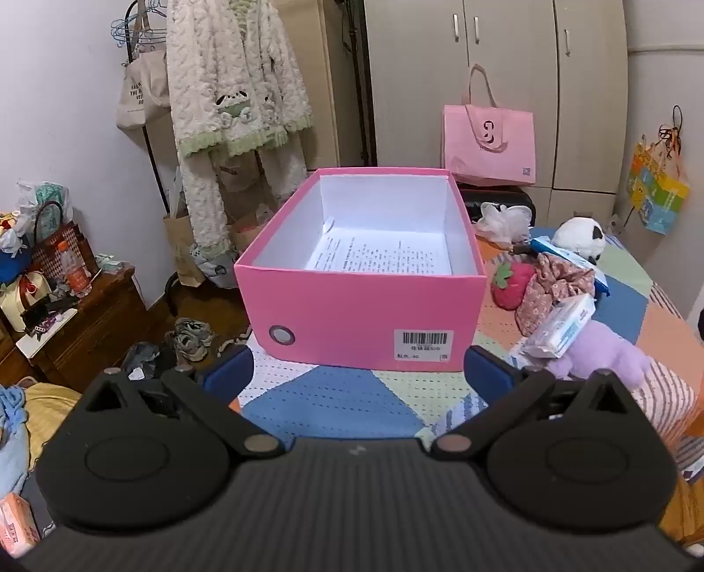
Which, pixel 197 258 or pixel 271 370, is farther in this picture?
pixel 197 258

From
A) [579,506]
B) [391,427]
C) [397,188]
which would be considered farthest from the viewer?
[397,188]

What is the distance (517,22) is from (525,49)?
10.4cm

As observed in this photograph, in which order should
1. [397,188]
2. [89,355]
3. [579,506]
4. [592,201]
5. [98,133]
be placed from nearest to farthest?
[579,506], [397,188], [89,355], [98,133], [592,201]

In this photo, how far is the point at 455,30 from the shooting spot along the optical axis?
0.856m

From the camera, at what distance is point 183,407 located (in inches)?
2.78

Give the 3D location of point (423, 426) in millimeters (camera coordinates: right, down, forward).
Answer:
(56, 127, 243)

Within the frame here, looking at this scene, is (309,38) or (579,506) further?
(309,38)

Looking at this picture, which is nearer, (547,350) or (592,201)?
(547,350)

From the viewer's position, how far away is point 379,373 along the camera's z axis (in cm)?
30.0

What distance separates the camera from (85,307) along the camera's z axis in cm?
68.2

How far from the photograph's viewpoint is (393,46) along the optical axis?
36.45 inches

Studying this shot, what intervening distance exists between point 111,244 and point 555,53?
1.879m

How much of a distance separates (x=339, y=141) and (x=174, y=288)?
107.5 cm

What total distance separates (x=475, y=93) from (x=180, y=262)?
138.7 centimetres

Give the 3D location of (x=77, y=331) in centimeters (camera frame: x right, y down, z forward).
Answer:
(-77.0, 16.8, 65.5)

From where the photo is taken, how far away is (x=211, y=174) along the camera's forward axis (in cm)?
89.4

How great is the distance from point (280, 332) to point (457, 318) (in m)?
0.158

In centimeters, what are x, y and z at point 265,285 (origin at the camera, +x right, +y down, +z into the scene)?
(-7.4, 1.1, 26.5)

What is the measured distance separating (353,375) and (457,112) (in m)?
0.980

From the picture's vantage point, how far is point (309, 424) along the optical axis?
0.831 feet

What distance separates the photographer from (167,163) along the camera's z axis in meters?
1.277

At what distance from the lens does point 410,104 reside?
1.033m
